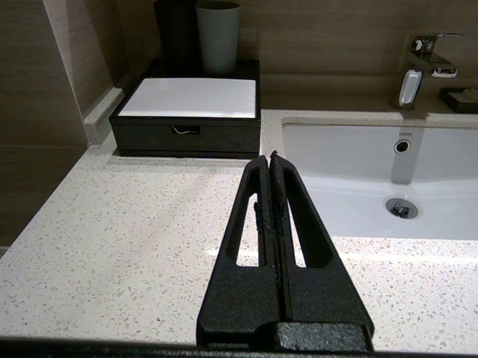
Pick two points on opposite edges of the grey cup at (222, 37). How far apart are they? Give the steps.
Real size ~ 6.8 cm
Edge pixels: (198, 37), (238, 37)
Apparent size = 238 - 198 = 40 px
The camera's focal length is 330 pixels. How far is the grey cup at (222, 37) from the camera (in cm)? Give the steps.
Distance from the camera = focal length * real size / apparent size = 330 * 6.8 / 40 = 56.1 cm
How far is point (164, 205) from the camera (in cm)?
40.9
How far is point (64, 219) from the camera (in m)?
0.39
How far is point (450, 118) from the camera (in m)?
0.61
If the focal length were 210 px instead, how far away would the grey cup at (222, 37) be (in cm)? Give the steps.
Distance from the camera = focal length * real size / apparent size = 210 * 6.8 / 40 = 35.7 cm
